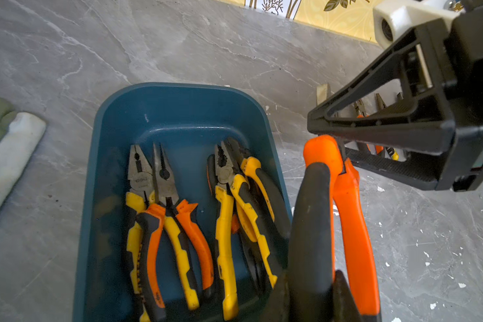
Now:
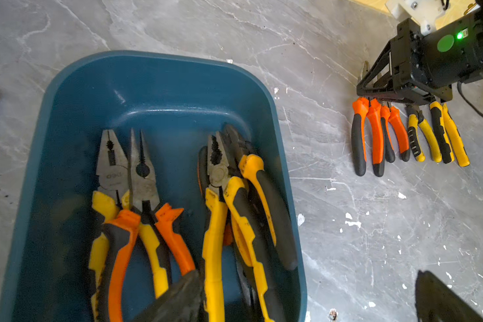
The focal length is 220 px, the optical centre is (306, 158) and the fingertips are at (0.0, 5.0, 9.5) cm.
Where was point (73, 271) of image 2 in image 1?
[115, 254]
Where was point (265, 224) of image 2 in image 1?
[264, 208]
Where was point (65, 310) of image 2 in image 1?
[112, 281]
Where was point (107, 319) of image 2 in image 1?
[147, 283]
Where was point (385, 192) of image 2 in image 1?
[365, 186]
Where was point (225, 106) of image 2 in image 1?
[226, 122]
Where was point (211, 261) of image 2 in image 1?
[223, 241]
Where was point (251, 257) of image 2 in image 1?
[255, 233]
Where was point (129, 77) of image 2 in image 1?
[149, 103]
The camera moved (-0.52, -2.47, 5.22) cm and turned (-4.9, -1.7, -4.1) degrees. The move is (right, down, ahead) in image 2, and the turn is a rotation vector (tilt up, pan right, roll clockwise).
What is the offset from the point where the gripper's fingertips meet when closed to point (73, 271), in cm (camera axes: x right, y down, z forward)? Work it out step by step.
In image 1: (115, 254)
Lens distortion: small
With the camera's turn undone = (115, 254) rotated by (4.9, 1.7, 4.1) degrees = (126, 218)
Disparity in x = 126 − 73 = 53 px
Pixels from centre = 126 − 306 = -180 px
Depth = (focal length × move right − pixels from centre × move ahead) / disparity = (220 × (-0.52) − (-180) × 5.22) / 53 = (-114.4 − (-939.6)) / 53 = 825.2 / 53 = 15.6 cm
Right of the camera ≈ -16.6 cm
Down from the camera ≈ 7.6 cm
From the fingertips = (right, down, depth) − fingertips = (-16.6, 7.6, 15.6) − (0.0, 5.0, 9.5) = (-16.6, 2.6, 6.1) cm
Between the fingers? no
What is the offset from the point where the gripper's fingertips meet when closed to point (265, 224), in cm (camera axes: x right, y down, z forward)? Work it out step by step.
In image 1: (264, 208)
Lens distortion: small
With the camera's turn undone = (264, 208) rotated by (4.9, 1.7, 4.1) degrees = (269, 186)
Disparity in y = 186 − 224 = -38 px
Pixels from centre = 186 − 158 = 28 px
Depth = (focal length × move down − pixels from centre × move ahead) / disparity = (220 × (-2.47) − 28 × 5.22) / (-38) = (-543.4 − 146.16) / (-38) = -689.56 / (-38) = 18.1 cm
Right of the camera ≈ -3.4 cm
Down from the camera ≈ 5.2 cm
From the fingertips = (right, down, depth) − fingertips = (-3.4, 5.2, 18.1) − (0.0, 5.0, 9.5) = (-3.4, 0.2, 8.6) cm
Between the fingers? no
